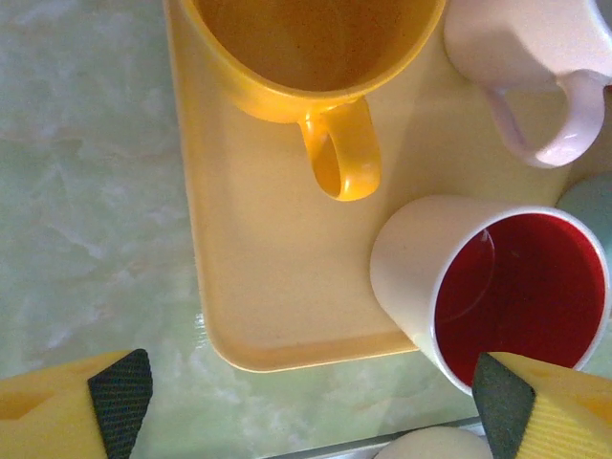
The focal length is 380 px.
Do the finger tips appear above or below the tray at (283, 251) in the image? Below.
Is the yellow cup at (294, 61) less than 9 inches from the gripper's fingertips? Yes.
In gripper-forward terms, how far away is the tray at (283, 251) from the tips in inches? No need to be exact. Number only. 4
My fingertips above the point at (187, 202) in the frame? No.
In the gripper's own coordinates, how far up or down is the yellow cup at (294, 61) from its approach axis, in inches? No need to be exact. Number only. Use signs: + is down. -2
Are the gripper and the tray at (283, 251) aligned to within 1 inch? No.
